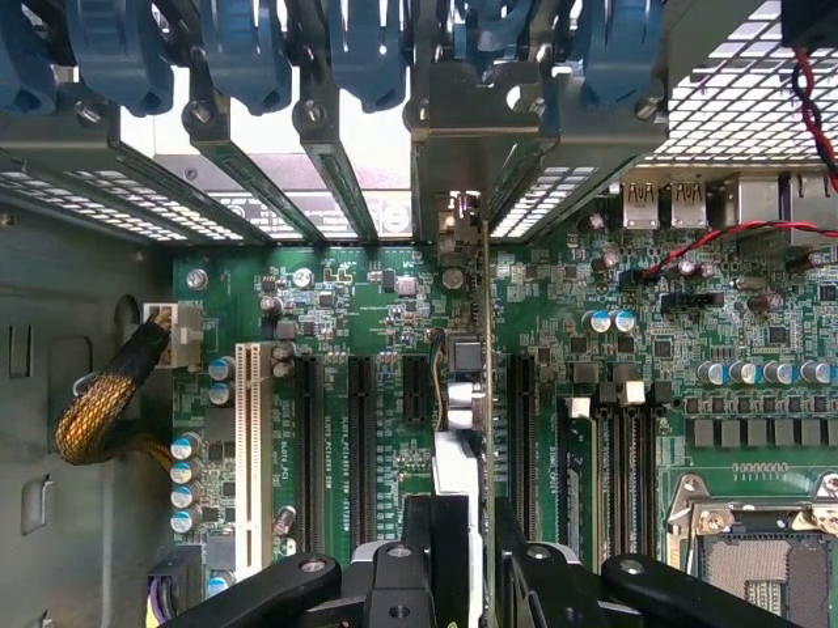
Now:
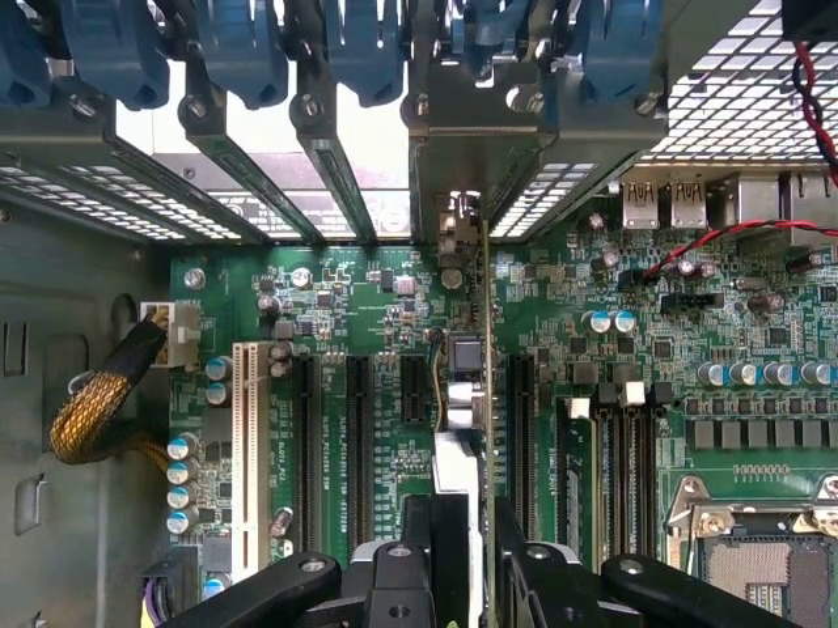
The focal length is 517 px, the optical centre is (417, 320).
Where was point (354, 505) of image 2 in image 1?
[356, 504]
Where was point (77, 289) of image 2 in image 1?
[81, 291]
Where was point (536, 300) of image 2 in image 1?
[536, 300]
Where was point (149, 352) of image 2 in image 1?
[153, 353]
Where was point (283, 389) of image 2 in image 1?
[285, 389]
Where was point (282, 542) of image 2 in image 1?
[285, 540]
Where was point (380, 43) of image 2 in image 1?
[382, 49]
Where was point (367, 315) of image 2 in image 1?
[368, 316]
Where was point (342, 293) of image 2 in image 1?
[344, 294]
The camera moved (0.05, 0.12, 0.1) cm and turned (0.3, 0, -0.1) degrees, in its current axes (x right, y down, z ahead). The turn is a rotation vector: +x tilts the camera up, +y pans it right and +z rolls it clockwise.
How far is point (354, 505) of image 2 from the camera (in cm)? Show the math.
Same point in image 1: (356, 504)
Lens distortion: small
Without the rotation = (356, 504) rotated by (-0.3, 0, 0.1) degrees = (356, 507)
Parallax in x = 356 - 354 = 2 px, too small to triangulate
Depth ≈ 19.9 cm
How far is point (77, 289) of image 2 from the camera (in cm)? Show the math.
Same point in image 1: (81, 291)
Lens distortion: small
Without the rotation = (81, 291) rotated by (-0.3, 0, 0.1) degrees = (81, 293)
Parallax in x = 81 - 77 = 4 px, too small to triangulate
Depth ≈ 16.0 cm
